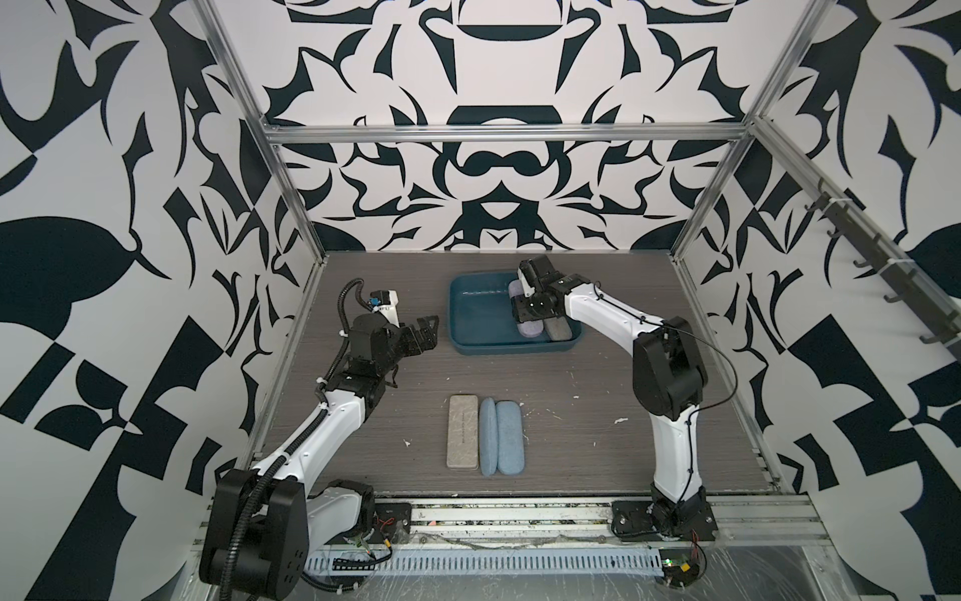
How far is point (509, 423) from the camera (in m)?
0.849
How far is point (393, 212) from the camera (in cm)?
114.9
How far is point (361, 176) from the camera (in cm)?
105.6
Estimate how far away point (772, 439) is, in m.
0.912
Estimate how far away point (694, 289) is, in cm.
120.8
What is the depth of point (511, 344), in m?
0.985
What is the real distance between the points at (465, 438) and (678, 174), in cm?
91.1
